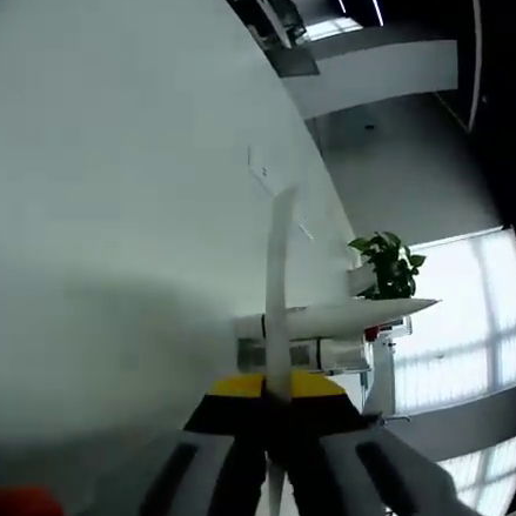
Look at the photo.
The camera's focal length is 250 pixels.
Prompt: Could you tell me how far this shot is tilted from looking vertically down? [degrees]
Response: approx. 63°

